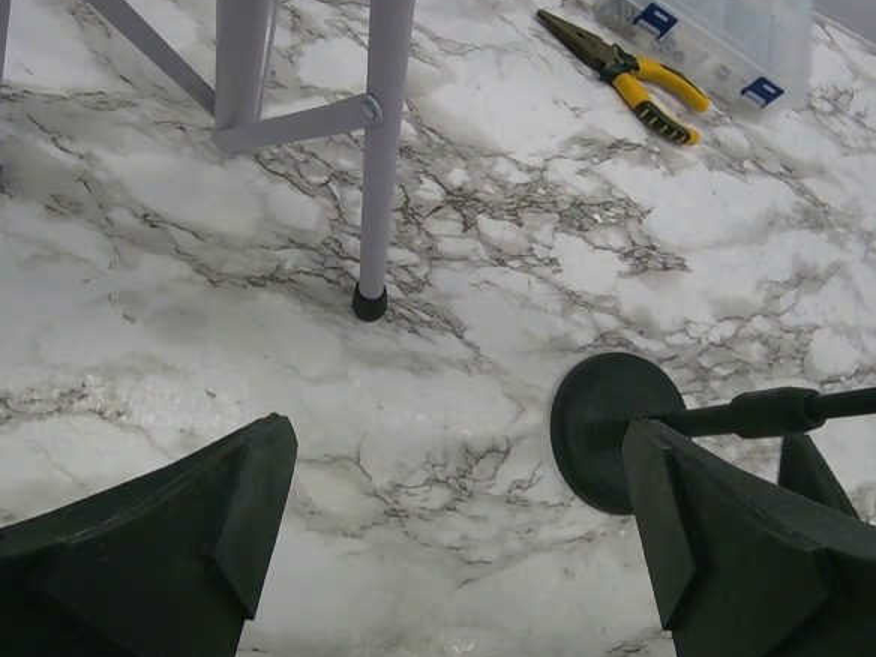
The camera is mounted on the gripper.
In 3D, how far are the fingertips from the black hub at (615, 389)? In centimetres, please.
Around 26.6cm.
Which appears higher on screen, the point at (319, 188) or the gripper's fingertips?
The point at (319, 188).
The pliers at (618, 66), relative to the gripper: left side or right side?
Right.
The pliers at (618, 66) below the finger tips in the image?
No.
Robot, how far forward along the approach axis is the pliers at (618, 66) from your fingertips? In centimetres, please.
Around 38.6cm.
